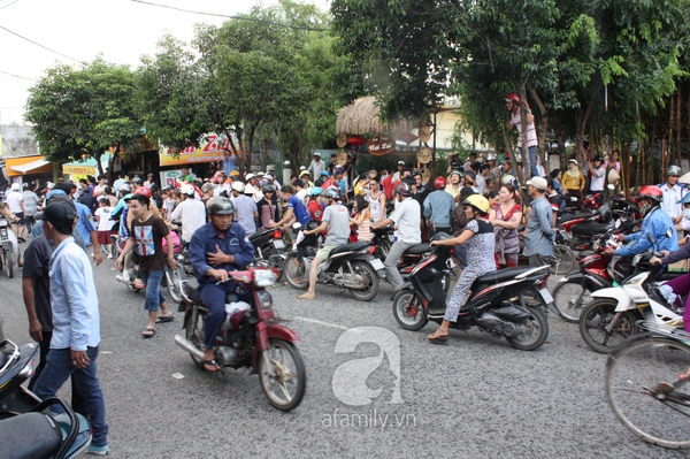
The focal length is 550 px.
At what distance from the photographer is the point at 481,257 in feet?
19.7

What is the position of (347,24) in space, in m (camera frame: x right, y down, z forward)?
(0.07, -4.63, 12.43)

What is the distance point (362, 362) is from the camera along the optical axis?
561cm

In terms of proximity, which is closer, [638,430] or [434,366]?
[638,430]

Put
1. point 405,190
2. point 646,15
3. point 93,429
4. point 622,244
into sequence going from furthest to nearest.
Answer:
point 646,15 → point 405,190 → point 622,244 → point 93,429

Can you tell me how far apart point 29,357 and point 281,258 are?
246 inches

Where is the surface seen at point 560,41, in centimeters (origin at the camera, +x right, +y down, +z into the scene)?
(442, -385, 1127)

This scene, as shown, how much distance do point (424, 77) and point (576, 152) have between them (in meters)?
4.20

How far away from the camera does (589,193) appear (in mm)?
12508

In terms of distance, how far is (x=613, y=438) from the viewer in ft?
12.9

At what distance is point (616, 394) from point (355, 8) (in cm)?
967

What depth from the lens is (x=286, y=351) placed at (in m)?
4.42

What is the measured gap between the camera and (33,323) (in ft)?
13.7

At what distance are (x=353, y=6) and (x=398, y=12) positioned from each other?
1.32 metres

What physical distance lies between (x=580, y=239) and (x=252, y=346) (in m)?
7.32

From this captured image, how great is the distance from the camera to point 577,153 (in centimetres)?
1320

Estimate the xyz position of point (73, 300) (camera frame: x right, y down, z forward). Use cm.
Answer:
(-181, 48, 366)

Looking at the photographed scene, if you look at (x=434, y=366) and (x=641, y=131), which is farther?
(x=641, y=131)

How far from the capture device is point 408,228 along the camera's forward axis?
8.09 meters

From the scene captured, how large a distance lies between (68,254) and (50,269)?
323mm

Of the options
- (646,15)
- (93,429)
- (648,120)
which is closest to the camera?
(93,429)

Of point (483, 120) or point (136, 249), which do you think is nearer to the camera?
point (136, 249)

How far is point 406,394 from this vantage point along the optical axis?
4.80 m
